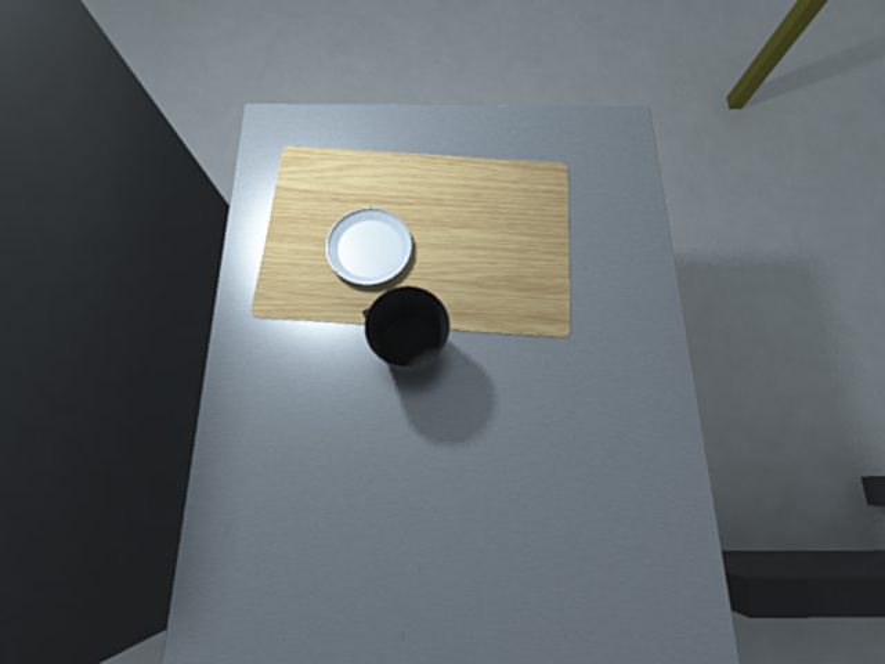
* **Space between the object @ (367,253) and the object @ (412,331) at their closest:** 7.7cm
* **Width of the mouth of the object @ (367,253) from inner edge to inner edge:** 16.8cm
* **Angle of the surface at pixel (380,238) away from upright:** 90°
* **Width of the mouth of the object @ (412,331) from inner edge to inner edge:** 14.4cm
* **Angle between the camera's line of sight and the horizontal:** 72°
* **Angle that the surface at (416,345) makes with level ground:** 0°
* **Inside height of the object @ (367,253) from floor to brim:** 1.5cm
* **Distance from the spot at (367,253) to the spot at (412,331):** 19.1cm
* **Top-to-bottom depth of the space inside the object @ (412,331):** 10.9cm
